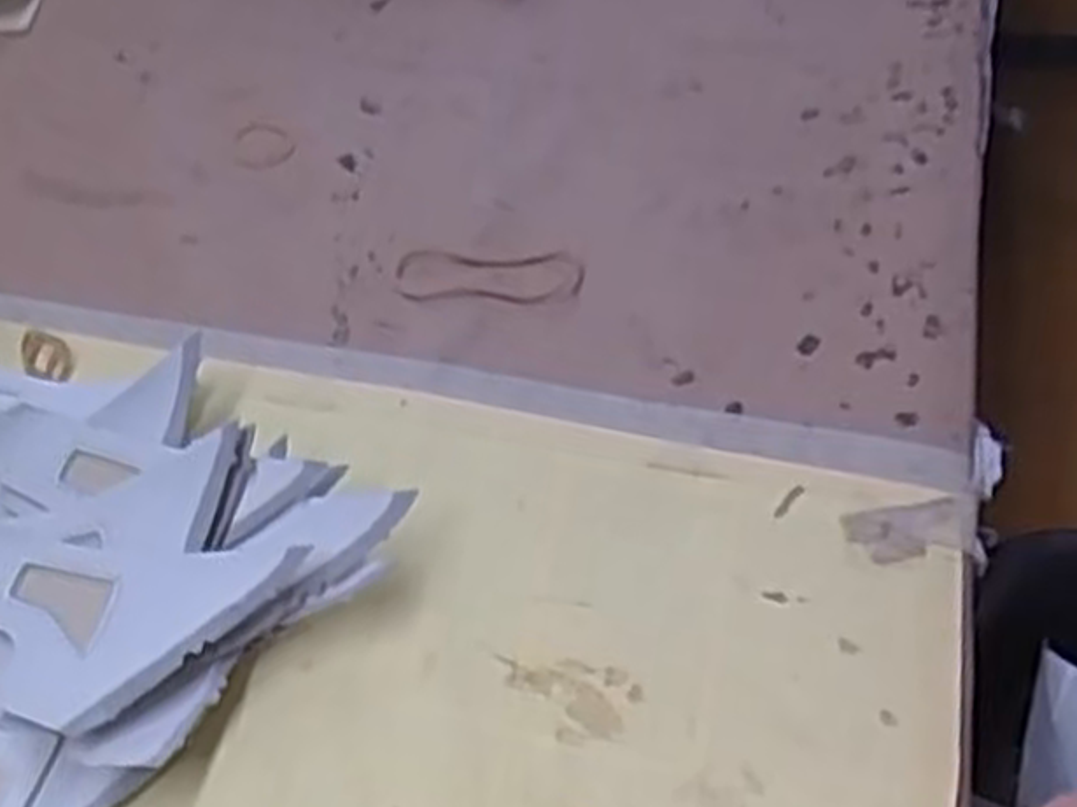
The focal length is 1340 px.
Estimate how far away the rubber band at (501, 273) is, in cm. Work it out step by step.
Opposite edges: (394, 275), (584, 279)
Actual size ≈ 6.1 cm
Apparent size = √((584 - 394)² + (279 - 275)²) = 190 px
Distance from the camera = focal length × actual size / apparent size = 1340 × 6.1 / 190 = 43.0 cm
